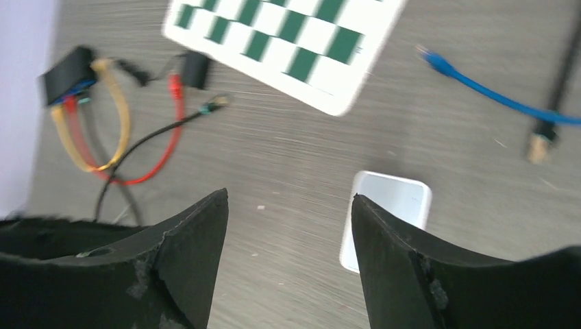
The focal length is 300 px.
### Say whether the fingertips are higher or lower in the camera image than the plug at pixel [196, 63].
The fingertips are lower in the camera image.

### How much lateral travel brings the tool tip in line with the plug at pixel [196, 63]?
Lining my fingers up with the plug at pixel [196, 63] takes a sideways move of 128 mm to the left.

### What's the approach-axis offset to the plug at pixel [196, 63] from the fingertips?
To be level with the plug at pixel [196, 63], the gripper must still advance 282 mm.

